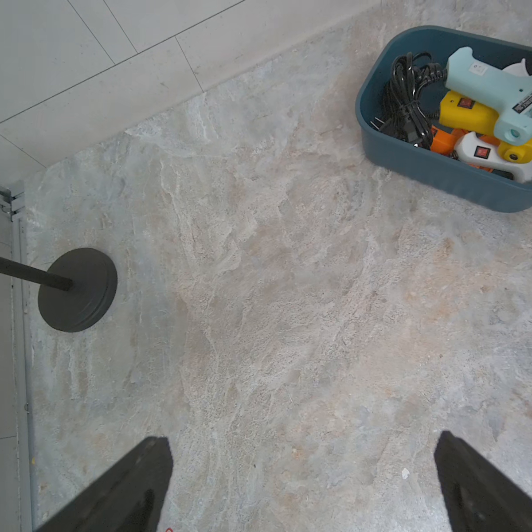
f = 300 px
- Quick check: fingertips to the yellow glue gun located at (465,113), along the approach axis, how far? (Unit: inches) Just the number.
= 12.5
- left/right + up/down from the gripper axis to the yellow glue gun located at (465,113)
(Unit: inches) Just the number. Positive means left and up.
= [-7.2, 3.6]
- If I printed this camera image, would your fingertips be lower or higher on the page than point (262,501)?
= higher
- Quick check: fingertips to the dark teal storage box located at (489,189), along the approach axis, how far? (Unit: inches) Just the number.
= 10.6
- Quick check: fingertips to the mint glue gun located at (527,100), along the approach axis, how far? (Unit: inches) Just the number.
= 11.0
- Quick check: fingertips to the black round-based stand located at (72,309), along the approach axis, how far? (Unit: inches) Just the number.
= 10.6
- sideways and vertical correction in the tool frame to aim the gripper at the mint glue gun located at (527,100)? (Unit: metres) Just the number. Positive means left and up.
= [-0.224, 0.102]
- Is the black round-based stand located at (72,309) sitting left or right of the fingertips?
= left
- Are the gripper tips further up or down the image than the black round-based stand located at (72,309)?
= down
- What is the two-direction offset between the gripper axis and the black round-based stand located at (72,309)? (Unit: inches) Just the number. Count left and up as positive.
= [11.9, -4.8]
